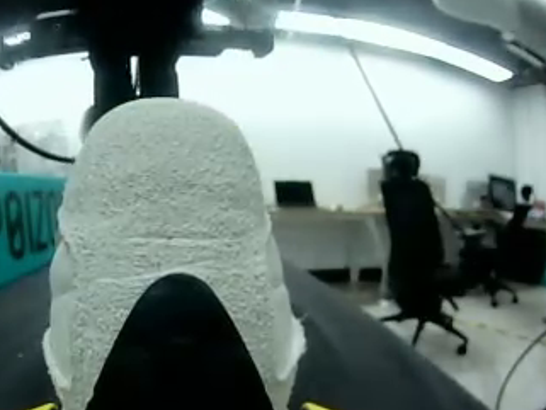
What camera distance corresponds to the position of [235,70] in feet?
10.56

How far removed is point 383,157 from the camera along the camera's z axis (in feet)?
6.92

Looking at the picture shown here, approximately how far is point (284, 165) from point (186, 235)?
3216mm

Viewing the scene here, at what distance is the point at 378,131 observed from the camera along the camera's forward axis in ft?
11.51

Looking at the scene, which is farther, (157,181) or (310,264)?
(310,264)

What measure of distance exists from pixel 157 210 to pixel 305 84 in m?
3.50

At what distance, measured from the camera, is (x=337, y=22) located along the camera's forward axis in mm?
3031

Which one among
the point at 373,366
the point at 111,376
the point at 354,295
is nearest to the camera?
the point at 111,376

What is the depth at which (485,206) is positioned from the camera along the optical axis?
3679 mm

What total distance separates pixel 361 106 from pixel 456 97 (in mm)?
1427

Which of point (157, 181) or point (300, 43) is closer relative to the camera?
point (157, 181)

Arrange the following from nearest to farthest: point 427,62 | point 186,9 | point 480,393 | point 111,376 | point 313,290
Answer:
point 111,376
point 186,9
point 313,290
point 480,393
point 427,62

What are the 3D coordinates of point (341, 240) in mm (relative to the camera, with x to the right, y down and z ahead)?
(674, 327, 3502)

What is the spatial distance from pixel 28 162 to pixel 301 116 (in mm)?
2483

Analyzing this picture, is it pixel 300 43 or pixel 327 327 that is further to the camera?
pixel 300 43

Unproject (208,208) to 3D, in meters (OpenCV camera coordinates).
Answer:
(-0.015, 0.001, 0.083)

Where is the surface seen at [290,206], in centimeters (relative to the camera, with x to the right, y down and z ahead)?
(13.9, 1.1, 294.9)

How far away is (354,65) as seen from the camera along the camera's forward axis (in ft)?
11.44

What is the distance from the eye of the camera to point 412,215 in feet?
6.01

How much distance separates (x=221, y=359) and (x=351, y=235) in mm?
3551

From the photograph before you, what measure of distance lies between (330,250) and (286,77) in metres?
1.71

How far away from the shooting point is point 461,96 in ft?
12.59

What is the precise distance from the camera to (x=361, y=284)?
342.9 centimetres
